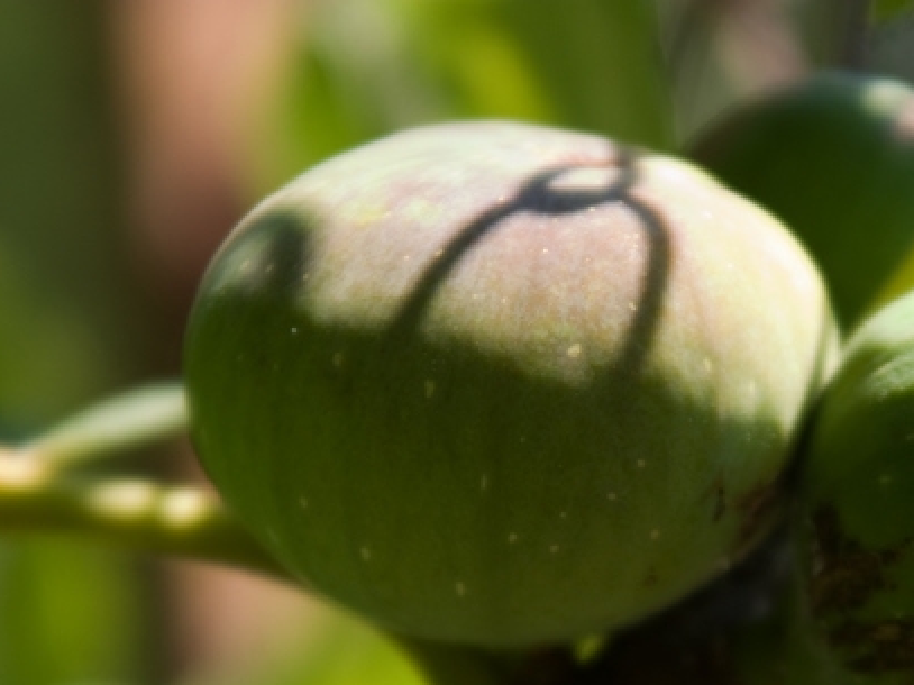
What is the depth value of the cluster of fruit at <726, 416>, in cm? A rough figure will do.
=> Approximately 18 cm.
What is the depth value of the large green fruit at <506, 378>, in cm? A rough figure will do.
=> Approximately 17 cm.
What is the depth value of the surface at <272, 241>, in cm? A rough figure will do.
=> Approximately 18 cm.
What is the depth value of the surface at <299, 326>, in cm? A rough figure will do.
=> Approximately 17 cm.
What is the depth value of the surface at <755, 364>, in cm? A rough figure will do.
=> Approximately 18 cm.
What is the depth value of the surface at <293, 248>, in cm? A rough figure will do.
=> Approximately 18 cm.
